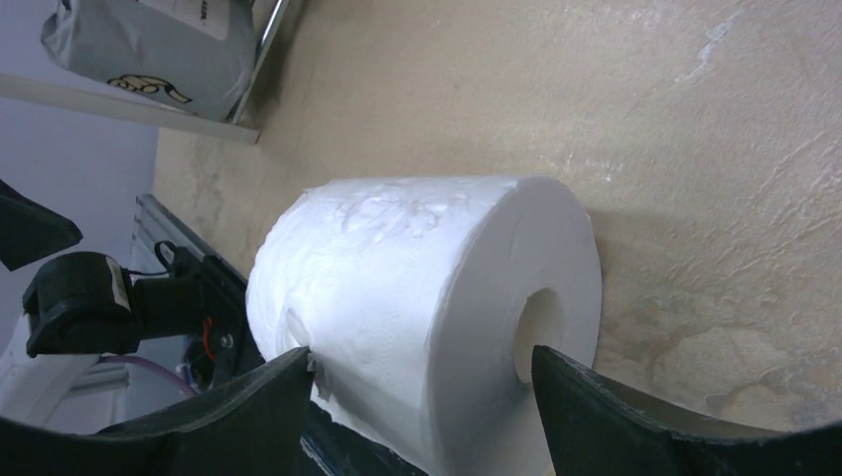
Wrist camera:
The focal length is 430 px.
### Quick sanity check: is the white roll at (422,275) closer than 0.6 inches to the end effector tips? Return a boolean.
False

